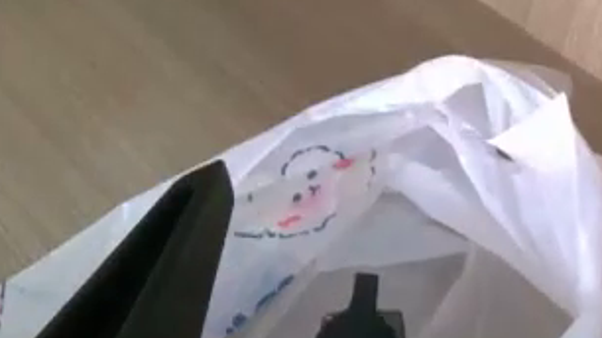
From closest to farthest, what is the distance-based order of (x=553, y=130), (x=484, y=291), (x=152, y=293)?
(x=152, y=293)
(x=553, y=130)
(x=484, y=291)

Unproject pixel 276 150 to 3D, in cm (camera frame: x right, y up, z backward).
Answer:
(-1.0, 0.9, -31.3)

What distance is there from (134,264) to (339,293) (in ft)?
0.925

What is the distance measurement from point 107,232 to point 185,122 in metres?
0.166

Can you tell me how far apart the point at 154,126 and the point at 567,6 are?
0.954 ft

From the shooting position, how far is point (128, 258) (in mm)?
100

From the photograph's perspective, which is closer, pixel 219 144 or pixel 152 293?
pixel 152 293

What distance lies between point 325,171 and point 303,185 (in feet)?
0.042

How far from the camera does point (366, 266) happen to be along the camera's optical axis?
0.375 meters

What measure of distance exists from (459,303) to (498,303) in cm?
2.2

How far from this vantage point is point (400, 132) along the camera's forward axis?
12.71 inches

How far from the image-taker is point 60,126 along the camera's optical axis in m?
0.476

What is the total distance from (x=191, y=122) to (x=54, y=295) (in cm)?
18.7

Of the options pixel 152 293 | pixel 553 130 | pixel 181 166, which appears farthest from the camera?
pixel 181 166

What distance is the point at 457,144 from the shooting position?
0.329 meters

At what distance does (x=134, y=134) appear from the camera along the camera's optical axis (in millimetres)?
463

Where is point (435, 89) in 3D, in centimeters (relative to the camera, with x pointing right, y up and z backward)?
(6.2, 3.7, -29.1)

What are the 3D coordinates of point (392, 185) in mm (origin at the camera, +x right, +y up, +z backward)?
(54, -10, -375)

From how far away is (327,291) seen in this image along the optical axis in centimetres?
37.2

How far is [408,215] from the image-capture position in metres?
0.380

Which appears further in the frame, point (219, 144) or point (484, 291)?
point (219, 144)

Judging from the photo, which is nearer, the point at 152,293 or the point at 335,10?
the point at 152,293

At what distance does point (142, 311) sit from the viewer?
8.9cm
